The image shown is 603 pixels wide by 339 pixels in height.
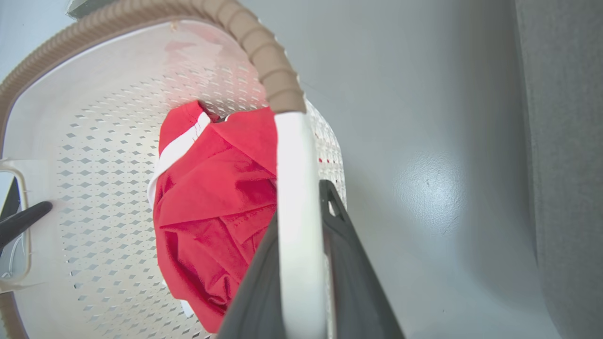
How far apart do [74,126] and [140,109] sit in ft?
0.176

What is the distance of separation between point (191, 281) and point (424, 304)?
285 mm

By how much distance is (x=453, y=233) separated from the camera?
279mm

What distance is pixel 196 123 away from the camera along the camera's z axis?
17.5cm

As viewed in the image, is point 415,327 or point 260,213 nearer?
point 260,213

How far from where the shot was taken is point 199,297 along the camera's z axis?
156mm

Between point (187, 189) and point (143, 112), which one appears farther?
point (143, 112)

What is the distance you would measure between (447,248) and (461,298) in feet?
0.206

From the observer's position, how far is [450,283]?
280 mm

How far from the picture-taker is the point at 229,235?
144 mm

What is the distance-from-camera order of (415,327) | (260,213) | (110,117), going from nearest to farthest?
(260,213), (110,117), (415,327)

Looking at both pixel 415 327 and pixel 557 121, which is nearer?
pixel 557 121

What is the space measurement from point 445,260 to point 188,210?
0.299 metres

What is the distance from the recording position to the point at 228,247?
14.3 cm

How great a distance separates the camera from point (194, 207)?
14.2 centimetres

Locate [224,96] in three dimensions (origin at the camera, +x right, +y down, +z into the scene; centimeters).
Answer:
(-6.0, -5.7, 18.0)

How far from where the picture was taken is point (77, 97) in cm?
16.6

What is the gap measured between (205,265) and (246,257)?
35mm

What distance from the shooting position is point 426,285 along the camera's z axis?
0.289 metres

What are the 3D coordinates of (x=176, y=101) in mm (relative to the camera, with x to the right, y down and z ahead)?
(-107, -58, 196)

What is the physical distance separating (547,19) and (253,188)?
0.877ft

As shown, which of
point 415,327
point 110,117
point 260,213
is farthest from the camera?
point 415,327

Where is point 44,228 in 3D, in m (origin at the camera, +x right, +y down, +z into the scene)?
(-0.225, 0.052, 0.189)
